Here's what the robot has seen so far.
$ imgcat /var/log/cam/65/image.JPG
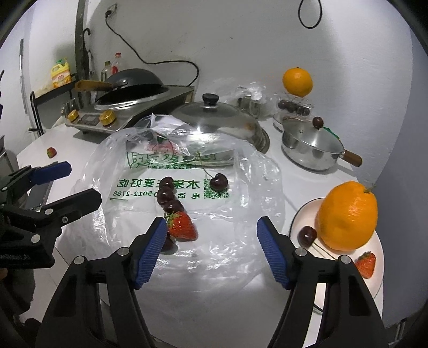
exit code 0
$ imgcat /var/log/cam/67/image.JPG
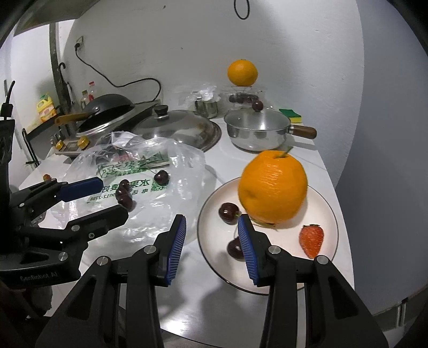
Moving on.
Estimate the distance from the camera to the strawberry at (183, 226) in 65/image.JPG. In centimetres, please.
Depth: 18.2 cm.

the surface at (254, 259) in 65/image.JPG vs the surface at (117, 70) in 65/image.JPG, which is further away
I'd go with the surface at (117, 70) in 65/image.JPG.

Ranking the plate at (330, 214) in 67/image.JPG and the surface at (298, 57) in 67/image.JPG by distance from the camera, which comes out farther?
The surface at (298, 57) in 67/image.JPG, I'd say.

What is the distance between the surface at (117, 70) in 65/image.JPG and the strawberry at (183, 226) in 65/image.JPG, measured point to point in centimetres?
About 85.0 cm.

